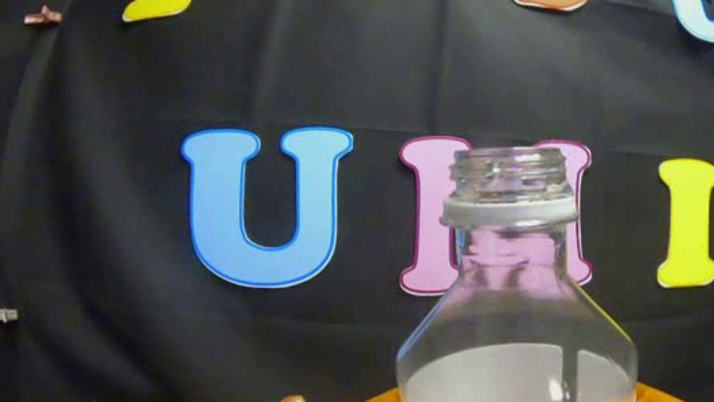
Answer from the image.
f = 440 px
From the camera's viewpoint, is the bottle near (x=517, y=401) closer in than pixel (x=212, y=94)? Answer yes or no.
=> Yes.
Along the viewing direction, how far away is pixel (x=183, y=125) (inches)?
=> 30 in.
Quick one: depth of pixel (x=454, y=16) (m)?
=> 0.76 m.
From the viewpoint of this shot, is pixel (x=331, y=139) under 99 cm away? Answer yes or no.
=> Yes.
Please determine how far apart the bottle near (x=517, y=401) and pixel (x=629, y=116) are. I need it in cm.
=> 85 cm.
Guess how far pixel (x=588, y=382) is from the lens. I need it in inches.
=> 3 in.
